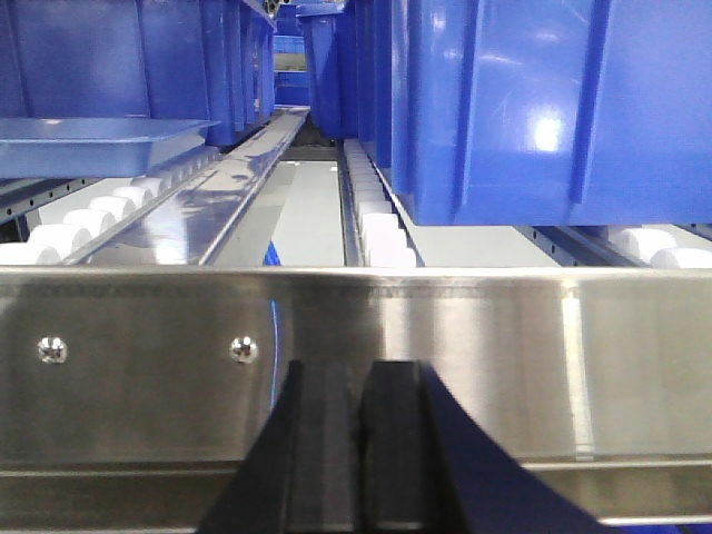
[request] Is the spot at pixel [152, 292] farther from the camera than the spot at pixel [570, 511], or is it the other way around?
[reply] the spot at pixel [152, 292]
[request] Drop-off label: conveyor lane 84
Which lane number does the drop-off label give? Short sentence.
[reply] The label says lane 84.
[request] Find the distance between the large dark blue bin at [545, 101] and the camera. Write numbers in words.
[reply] twenty-eight centimetres
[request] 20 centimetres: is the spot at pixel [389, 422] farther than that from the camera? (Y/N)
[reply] N
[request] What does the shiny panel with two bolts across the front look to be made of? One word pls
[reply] Metal
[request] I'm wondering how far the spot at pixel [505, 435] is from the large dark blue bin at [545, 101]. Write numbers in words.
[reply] seventeen centimetres
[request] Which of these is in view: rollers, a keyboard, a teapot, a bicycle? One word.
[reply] Rollers
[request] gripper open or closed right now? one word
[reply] Closed
